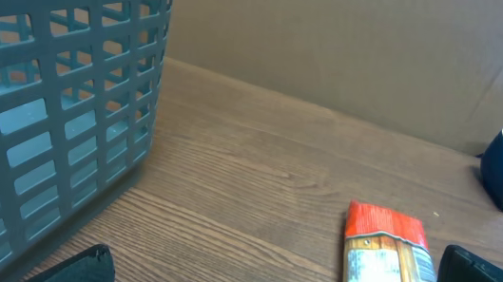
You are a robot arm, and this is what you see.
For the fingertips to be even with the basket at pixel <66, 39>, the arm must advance 11.2 cm.
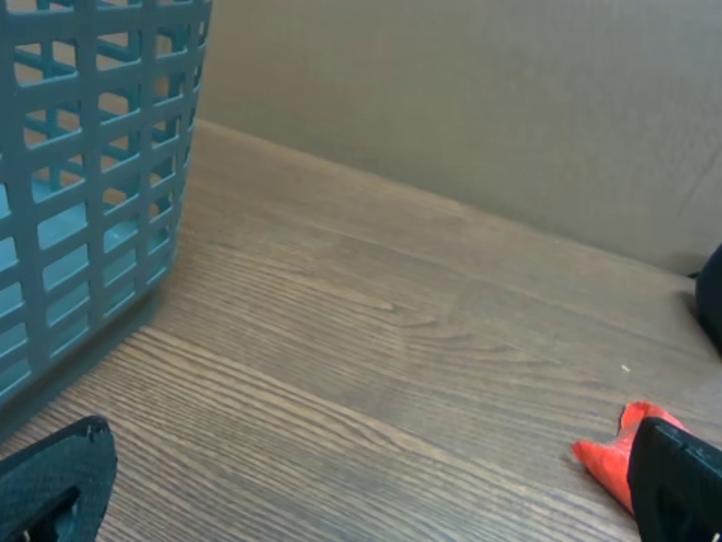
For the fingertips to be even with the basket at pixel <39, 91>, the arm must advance 11.2 cm.
